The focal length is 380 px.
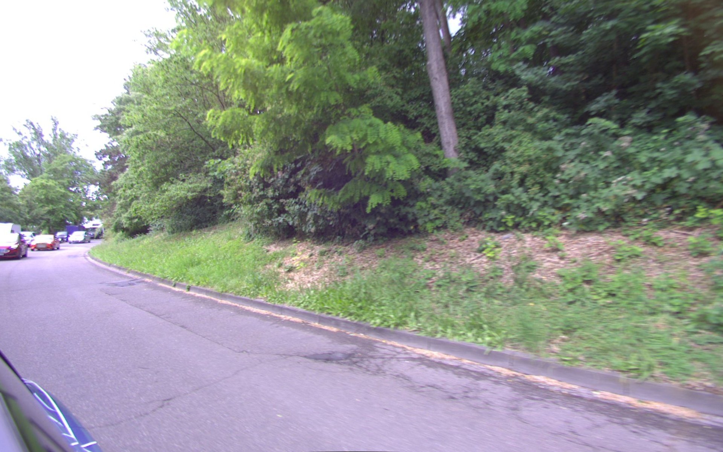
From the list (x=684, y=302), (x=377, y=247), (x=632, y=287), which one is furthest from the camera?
(x=377, y=247)

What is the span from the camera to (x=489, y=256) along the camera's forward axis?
20.5ft

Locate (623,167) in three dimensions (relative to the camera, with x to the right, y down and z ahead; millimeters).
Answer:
(4191, -865, 5892)

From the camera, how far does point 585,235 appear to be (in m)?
5.94

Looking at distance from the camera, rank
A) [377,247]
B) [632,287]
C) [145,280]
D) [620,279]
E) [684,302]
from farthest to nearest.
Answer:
[145,280] → [377,247] → [620,279] → [632,287] → [684,302]

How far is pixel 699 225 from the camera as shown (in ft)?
17.1

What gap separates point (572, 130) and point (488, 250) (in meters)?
2.55

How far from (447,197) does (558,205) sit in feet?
6.90

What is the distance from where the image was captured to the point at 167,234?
73.9 ft

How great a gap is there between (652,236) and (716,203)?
1027 mm

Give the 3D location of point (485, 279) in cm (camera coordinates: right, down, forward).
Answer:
(195, 81, 567)

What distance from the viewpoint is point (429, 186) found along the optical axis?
783 centimetres

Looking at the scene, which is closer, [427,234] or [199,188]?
[427,234]

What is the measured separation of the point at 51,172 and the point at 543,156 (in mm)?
85089

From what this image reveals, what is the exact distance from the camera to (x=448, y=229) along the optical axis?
7.74 meters

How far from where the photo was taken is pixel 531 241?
6.24 meters

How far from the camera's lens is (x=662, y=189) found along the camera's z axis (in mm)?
5628

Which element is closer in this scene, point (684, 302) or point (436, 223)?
point (684, 302)

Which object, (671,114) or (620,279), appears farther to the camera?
(671,114)

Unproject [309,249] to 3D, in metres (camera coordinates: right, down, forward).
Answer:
(-1.20, 0.64, 9.70)

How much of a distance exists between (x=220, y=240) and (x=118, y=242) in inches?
721

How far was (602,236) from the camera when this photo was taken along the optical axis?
5.83 m

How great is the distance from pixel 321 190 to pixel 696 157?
22.8ft
